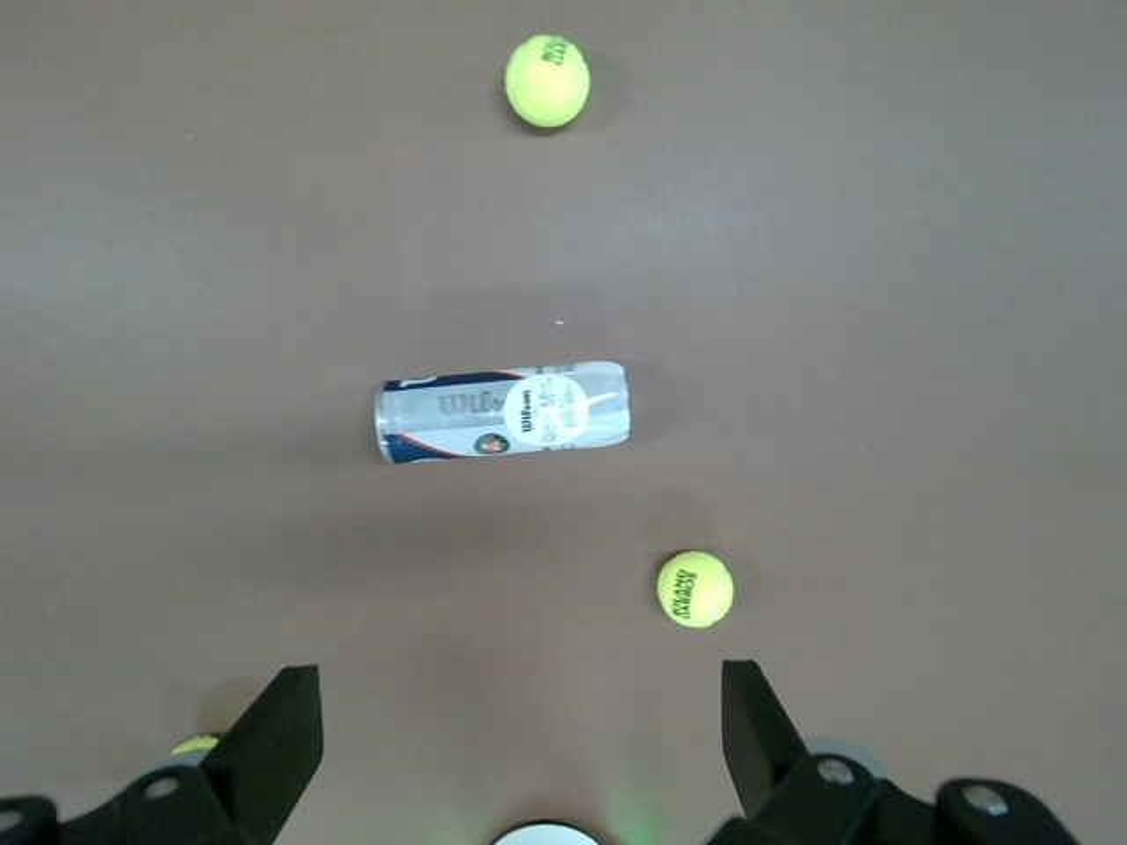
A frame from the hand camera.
What is the maximum extent of the can @ (x=566, y=405)? approx. 21.2 cm
How far away from the viewer does the tennis ball @ (x=546, y=74) sit? approx. 53.6 cm
gripper aperture needed for the can @ (x=566, y=405)? approx. 7.1 cm
distance from camera to the can @ (x=566, y=405)? approx. 57.1 cm
Can you tell whether the tennis ball @ (x=546, y=74) is broader than 5 cm? Write 1 for yes and 0 for no. 1
